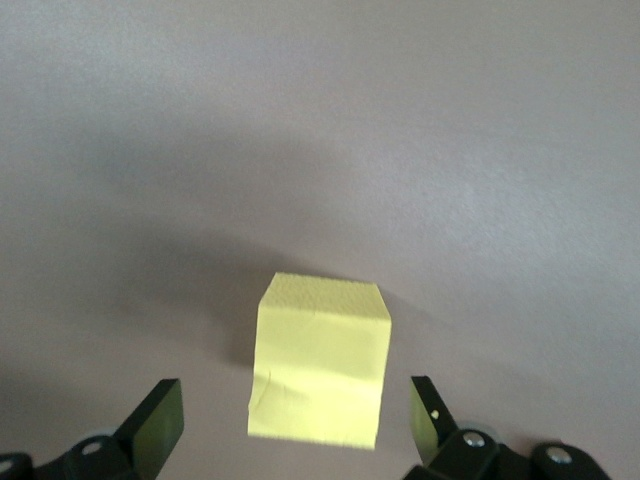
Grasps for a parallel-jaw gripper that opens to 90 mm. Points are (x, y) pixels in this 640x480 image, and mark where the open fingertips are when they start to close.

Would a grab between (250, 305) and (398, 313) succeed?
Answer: Yes

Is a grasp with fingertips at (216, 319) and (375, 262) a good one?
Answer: No

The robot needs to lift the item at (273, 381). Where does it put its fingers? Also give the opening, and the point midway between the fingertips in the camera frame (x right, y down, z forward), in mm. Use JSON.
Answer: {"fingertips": [[242, 339], [396, 358]], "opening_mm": 83, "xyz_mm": [-1, 58, 208]}

